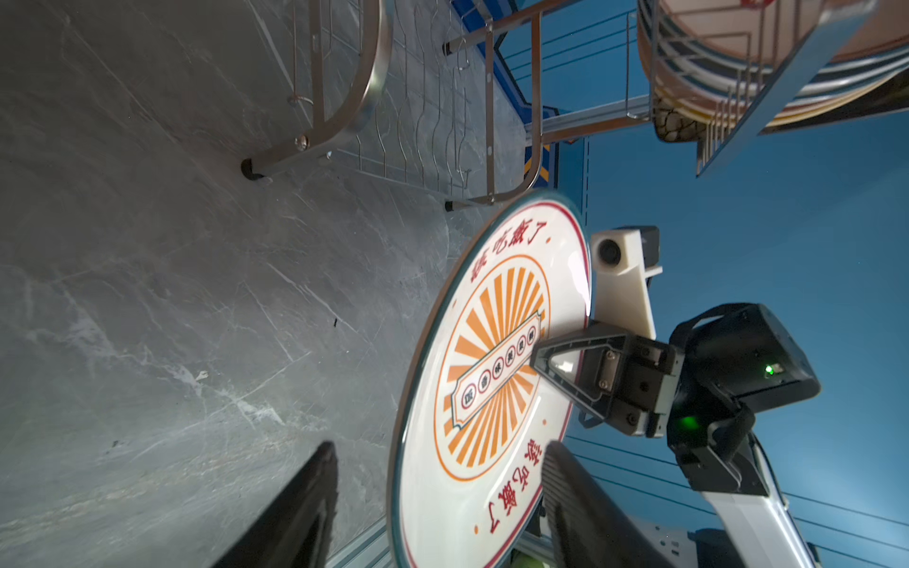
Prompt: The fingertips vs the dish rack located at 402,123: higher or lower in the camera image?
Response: lower

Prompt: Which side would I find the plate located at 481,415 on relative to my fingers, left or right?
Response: right

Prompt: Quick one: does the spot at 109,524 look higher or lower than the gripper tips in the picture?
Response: lower

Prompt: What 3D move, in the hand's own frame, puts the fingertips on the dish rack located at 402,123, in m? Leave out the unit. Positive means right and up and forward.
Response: (-0.05, 0.07, 0.40)

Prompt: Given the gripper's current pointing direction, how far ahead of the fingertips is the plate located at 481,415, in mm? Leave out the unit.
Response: 65

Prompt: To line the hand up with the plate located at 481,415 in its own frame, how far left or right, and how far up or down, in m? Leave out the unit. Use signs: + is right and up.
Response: (0.02, -0.06)

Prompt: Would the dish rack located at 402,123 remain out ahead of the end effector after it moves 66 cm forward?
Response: nope

